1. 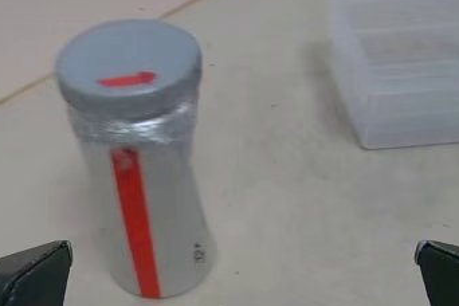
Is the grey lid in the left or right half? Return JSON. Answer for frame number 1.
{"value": "left"}
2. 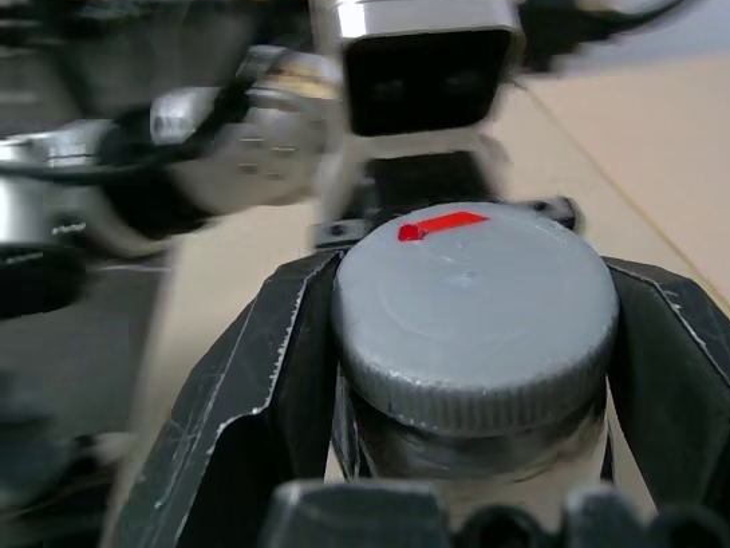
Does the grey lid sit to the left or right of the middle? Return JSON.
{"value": "right"}
